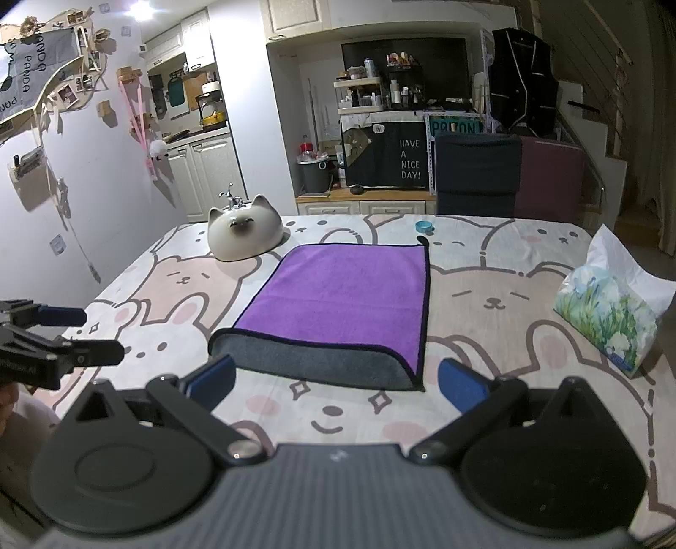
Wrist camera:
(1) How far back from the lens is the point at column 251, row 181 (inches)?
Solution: Approximately 95 inches.
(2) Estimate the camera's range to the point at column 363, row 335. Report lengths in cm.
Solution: Approximately 44 centimetres.
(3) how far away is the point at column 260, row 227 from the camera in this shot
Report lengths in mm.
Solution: Approximately 655 millimetres.
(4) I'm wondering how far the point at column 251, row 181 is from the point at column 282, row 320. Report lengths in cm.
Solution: Approximately 221 centimetres.
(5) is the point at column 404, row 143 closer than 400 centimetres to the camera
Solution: Yes.
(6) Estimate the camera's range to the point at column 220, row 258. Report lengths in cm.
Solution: Approximately 68 centimetres.
